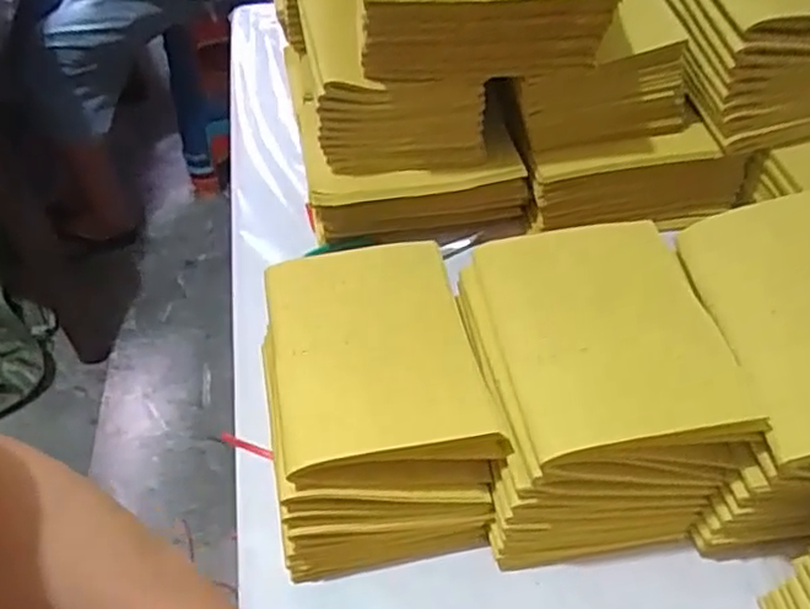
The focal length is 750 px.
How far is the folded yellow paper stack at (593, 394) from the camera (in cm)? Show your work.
Edge pixels: (580, 227), (631, 548)
True span ~ 19.2 cm
Span in pixels = sqrt((631 - 580)**2 + (548 - 227)**2) = 325 px
Distance from the camera = focal length * true span / span in pixels = 750 * 19.2 / 325 = 44.3 cm
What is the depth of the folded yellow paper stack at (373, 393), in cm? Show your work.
Edge pixels: (386, 244), (386, 566)
True span ~ 19.4 cm
Span in pixels = 566 - 244 = 322 px
Distance from the camera = focal length * true span / span in pixels = 750 * 19.4 / 322 = 45.2 cm
